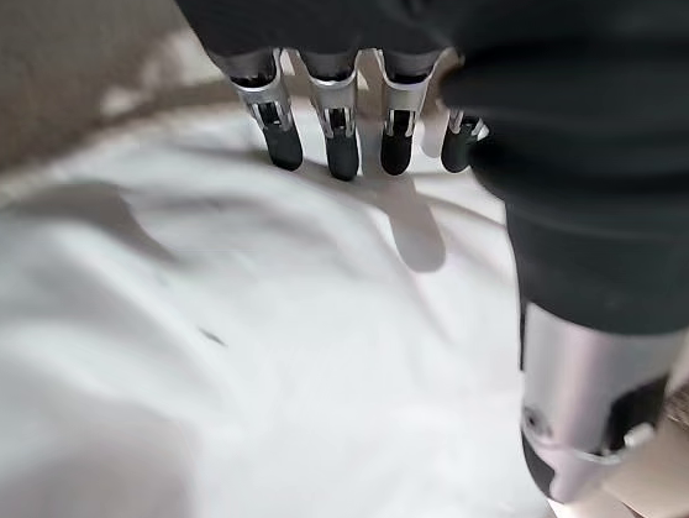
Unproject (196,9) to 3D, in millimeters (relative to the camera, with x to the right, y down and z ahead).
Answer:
(-29, -49, 77)

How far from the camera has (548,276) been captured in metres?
0.072

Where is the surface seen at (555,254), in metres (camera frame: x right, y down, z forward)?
(0.037, -0.001, 0.069)

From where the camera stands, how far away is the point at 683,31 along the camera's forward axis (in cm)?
4.3

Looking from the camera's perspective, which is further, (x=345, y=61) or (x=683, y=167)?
(x=345, y=61)

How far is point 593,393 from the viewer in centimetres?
7.9

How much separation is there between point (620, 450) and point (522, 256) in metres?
0.052

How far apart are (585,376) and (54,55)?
216 mm

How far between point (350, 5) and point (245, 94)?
0.242ft

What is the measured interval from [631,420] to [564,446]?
0.052ft

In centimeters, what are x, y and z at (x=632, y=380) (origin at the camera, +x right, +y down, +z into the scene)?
(5.6, 2.4, 7.4)

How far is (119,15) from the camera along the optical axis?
165 millimetres

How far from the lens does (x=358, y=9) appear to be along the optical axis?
0.067 m

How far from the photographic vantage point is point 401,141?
0.160 m

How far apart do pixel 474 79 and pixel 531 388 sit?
7.0 cm

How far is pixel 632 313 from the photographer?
0.067 meters

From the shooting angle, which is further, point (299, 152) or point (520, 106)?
point (299, 152)

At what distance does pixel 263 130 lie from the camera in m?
0.148

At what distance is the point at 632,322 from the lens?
0.222 feet

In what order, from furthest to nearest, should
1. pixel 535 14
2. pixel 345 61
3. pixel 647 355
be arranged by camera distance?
1. pixel 345 61
2. pixel 647 355
3. pixel 535 14

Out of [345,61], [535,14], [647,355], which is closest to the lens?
[535,14]

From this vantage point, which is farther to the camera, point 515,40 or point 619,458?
point 619,458
